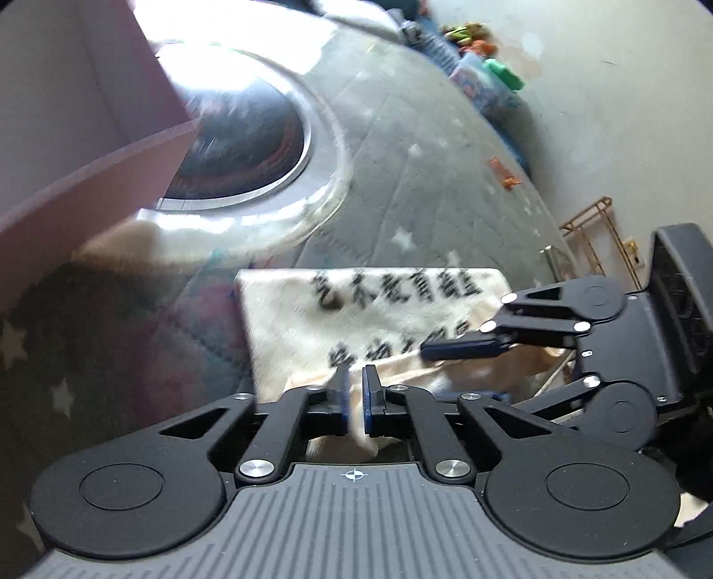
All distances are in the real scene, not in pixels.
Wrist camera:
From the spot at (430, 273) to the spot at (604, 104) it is 2.0 m.
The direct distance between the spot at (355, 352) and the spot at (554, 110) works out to 2.1 m.
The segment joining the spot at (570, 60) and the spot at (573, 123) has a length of 0.4 m.
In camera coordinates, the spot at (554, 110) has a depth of 1.5 m.
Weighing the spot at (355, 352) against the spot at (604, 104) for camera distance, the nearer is the spot at (355, 352).
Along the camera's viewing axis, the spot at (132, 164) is 0.1 m out.
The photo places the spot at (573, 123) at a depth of 1.5 m.
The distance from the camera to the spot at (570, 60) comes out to 1.3 m.
